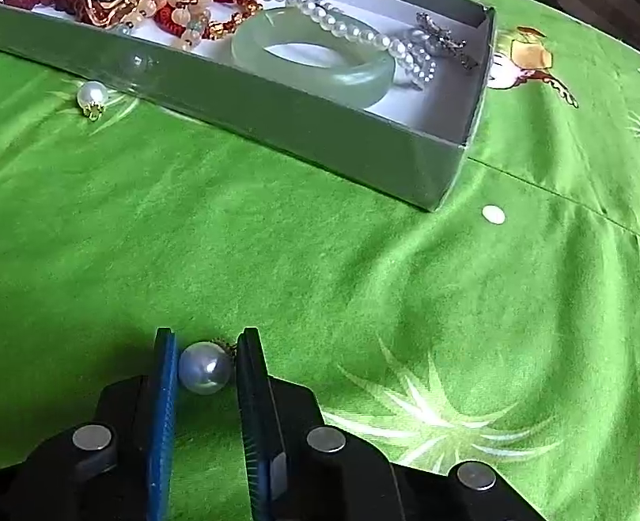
- depth margin pixel [561, 304] over pixel [85, 460]: 10.0 cm.
- camera range to pixel [417, 492]: 7.7 cm.
- pixel [621, 238] depth value: 19.5 cm.
- pixel [212, 56] range from camera: 22.2 cm.
- pixel [417, 492] distance from pixel [212, 56]: 21.3 cm.
